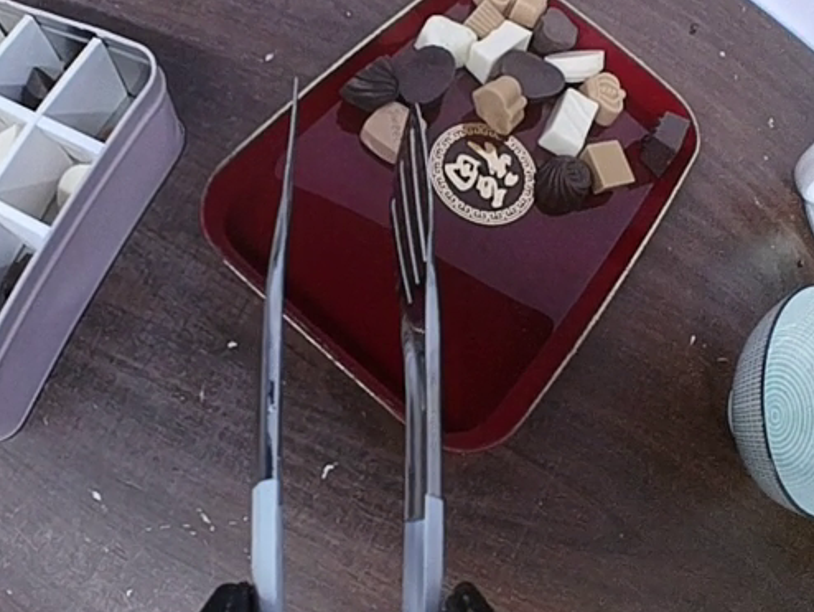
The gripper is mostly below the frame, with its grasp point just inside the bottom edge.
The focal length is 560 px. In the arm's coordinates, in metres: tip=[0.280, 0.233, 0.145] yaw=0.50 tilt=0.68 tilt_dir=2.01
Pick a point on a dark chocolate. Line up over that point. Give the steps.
Dark chocolate: at (562, 180)
Where the gripper would land: (329, 524)
Gap right in the picture ≈ 0.112 m
Gap up in the picture ≈ 0.150 m
Picture right, in the arm's axes = (cos(yaw), sin(yaw)) = (cos(0.50), sin(0.50)) = (0.878, 0.479)
Picture up, in the arm's axes = (-sin(yaw), cos(yaw)) = (-0.479, 0.878)
Move = gap right × picture right + gap up × picture up = 0.112 × (0.878, 0.479) + 0.150 × (-0.479, 0.878) = (0.026, 0.185) m
Goal = tip + move = (0.280, 0.233) + (0.026, 0.185) = (0.306, 0.418) m
Length of the move = √(0.026² + 0.185²) = 0.187 m
Already lined up (within 0.02 m)? 0.187 ≥ 0.02, so no
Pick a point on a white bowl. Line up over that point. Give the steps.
White bowl: at (793, 403)
Where the gripper would land: (329, 524)
Gap right in the picture ≈ 0.252 m
Gap up in the picture ≈ 0.036 m
Picture right, in the arm's axes = (cos(yaw), sin(yaw)) = (cos(0.50), sin(0.50)) = (0.878, 0.479)
Picture up, in the arm's axes = (-sin(yaw), cos(yaw)) = (-0.479, 0.878)
Move = gap right × picture right + gap up × picture up = 0.252 × (0.878, 0.479) + 0.036 × (-0.479, 0.878) = (0.204, 0.152) m
Goal = tip + move = (0.280, 0.233) + (0.204, 0.152) = (0.484, 0.385) m
Length of the move = √(0.204² + 0.152²) = 0.254 m
Already lined up (within 0.02 m)? 0.254 ≥ 0.02, so no
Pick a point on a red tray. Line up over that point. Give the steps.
Red tray: at (524, 284)
Where the gripper would land: (329, 524)
Gap right in the picture ≈ 0.092 m
Gap up in the picture ≈ 0.104 m
Picture right, in the arm's axes = (cos(yaw), sin(yaw)) = (cos(0.50), sin(0.50)) = (0.878, 0.479)
Picture up, in the arm's axes = (-sin(yaw), cos(yaw)) = (-0.479, 0.878)
Move = gap right × picture right + gap up × picture up = 0.092 × (0.878, 0.479) + 0.104 × (-0.479, 0.878) = (0.031, 0.135) m
Goal = tip + move = (0.280, 0.233) + (0.031, 0.135) = (0.311, 0.368) m
Length of the move = √(0.031² + 0.135²) = 0.139 m
Already lined up (within 0.02 m)? 0.139 ≥ 0.02, so no
